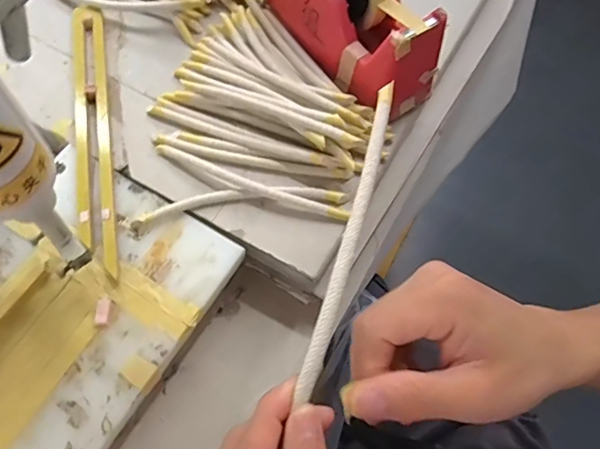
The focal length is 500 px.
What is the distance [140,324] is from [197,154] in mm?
160

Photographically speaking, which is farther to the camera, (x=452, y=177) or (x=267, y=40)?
(x=452, y=177)

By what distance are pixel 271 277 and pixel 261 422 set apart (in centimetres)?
22.5

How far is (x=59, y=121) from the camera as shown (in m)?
0.468

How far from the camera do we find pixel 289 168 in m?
0.456

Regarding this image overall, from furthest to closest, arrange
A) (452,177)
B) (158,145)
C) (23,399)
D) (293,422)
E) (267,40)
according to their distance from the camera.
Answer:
(452,177) → (267,40) → (158,145) → (23,399) → (293,422)

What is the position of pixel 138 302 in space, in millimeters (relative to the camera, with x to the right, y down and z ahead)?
(-131, 64, 400)

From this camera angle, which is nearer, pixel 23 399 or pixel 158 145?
pixel 23 399

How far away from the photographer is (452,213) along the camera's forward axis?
130.3 cm

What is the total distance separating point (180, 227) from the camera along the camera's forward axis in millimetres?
430

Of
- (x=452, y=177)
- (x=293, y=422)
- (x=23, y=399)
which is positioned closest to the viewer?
(x=293, y=422)

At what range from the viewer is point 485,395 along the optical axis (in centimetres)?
25.2

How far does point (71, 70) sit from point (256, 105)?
0.652 ft

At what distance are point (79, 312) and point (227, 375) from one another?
0.140 m

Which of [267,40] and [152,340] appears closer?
[152,340]

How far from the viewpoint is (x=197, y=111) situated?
0.471 meters

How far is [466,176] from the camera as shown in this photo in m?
1.278

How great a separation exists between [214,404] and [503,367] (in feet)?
0.871

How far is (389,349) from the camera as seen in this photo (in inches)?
10.24

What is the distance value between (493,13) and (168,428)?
1.861 feet

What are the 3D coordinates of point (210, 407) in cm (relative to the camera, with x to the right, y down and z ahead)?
(-7.8, 15.9, 43.2)

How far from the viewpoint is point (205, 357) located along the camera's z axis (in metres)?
0.448

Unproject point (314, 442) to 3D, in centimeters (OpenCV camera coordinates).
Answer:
(0.7, 10.7, 24.8)
